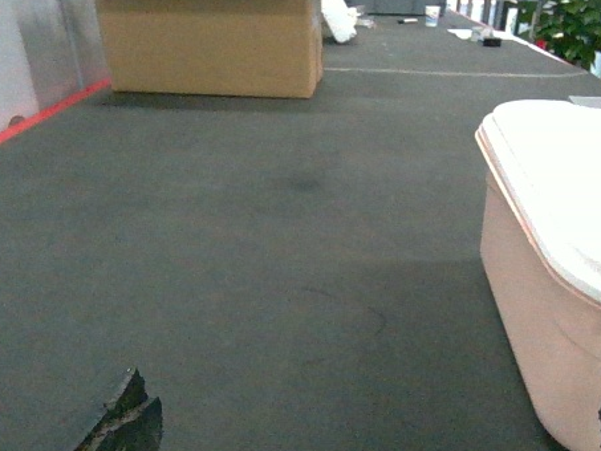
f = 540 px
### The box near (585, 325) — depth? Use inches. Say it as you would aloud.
Eleven inches

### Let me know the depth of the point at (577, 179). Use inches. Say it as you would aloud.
Thirteen inches

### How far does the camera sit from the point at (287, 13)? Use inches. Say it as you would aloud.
Forty-four inches

